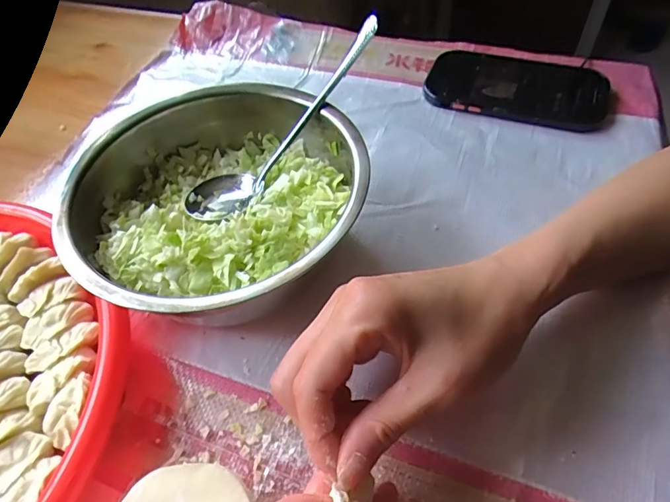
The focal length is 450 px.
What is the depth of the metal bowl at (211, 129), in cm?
31.2
